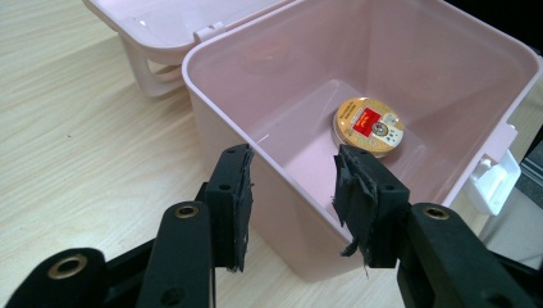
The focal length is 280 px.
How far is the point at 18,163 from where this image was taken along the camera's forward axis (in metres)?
0.248

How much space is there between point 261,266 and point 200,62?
0.162 metres

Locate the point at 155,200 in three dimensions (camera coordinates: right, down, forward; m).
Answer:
(-0.102, 0.041, 0.244)

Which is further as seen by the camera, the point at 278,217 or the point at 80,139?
the point at 80,139

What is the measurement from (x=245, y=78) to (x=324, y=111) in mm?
128

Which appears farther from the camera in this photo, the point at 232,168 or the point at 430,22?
the point at 430,22

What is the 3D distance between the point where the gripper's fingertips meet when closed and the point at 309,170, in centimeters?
16.6

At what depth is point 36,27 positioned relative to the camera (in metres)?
0.340

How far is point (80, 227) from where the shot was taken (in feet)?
0.741

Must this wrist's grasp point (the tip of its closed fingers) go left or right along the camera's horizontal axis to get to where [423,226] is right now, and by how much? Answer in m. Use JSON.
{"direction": "right", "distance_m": 0.026}

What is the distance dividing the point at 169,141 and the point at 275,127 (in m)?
0.110

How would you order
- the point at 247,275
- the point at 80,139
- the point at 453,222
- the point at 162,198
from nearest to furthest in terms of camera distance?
the point at 453,222
the point at 247,275
the point at 162,198
the point at 80,139

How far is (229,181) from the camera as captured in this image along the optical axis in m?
0.080

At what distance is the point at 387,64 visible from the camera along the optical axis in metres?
0.293

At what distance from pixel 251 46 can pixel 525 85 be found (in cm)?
18.9

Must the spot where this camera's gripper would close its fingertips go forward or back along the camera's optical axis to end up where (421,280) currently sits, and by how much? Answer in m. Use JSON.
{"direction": "back", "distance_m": 0.046}

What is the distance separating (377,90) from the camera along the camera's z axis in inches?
12.59

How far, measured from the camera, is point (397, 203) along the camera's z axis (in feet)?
0.246

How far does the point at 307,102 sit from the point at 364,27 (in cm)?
9.6

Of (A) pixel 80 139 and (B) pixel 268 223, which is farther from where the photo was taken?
(A) pixel 80 139

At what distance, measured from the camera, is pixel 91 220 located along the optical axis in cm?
23.0

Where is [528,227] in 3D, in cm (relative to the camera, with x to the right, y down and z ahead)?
(32.4, 9.3, 34.9)

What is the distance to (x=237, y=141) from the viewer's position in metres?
0.140

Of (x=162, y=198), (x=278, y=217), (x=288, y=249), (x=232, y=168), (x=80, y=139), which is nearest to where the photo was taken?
(x=232, y=168)

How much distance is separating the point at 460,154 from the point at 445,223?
256 mm

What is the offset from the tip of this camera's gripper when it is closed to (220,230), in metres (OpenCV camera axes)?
(-0.023, 0.013, -0.037)

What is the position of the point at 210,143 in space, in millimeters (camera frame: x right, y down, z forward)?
(-41, -7, 189)
